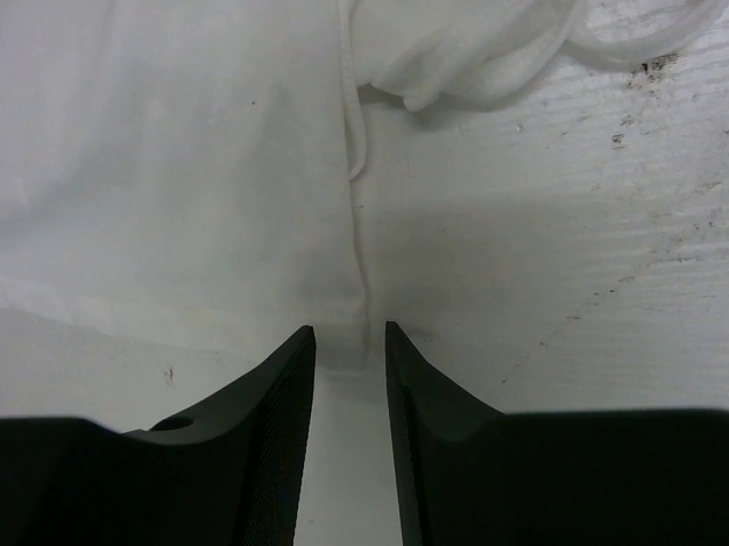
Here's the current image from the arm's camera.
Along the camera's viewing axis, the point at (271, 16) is 14.4 cm out.
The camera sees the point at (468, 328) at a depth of 14.2 cm.
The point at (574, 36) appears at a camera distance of 11.6 cm.
